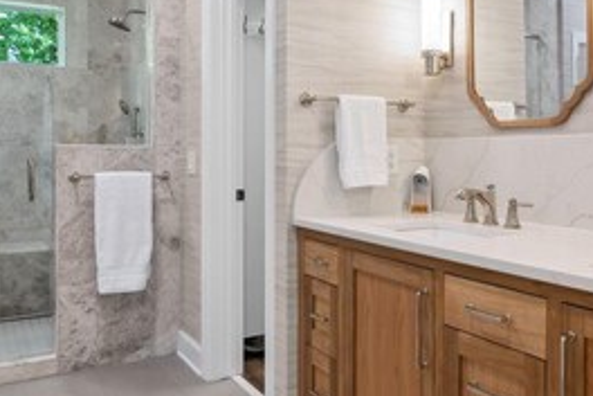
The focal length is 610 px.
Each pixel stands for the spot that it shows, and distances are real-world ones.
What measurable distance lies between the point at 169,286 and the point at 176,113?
977 mm

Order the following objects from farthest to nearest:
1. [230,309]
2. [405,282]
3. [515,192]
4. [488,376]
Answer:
1. [230,309]
2. [515,192]
3. [405,282]
4. [488,376]

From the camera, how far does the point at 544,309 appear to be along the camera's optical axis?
1242 millimetres

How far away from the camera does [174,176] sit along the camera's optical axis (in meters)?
3.57

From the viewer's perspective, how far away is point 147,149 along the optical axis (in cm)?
357

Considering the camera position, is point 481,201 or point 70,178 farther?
point 70,178

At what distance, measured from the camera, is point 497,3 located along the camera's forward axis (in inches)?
85.5

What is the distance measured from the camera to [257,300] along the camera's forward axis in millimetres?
3761

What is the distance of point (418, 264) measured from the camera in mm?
1648

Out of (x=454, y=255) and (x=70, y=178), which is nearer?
(x=454, y=255)

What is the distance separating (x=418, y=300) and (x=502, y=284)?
0.33m

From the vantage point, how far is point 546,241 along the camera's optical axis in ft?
5.33

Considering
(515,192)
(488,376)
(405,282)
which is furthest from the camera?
(515,192)

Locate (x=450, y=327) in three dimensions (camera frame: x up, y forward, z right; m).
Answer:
(-0.33, 1.54, 0.40)

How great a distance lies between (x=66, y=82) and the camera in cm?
386

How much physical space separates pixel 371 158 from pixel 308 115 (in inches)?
11.4

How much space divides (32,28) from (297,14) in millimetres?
2225

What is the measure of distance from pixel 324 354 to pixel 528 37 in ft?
4.37

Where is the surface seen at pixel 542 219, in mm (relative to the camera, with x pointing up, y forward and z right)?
(-72, 1976, 846)

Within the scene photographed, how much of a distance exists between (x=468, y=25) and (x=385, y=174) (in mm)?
680

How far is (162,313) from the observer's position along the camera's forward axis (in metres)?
3.63

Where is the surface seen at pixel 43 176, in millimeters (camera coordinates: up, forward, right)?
(133, 3653, -1363)

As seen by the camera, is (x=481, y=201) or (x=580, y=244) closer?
(x=580, y=244)
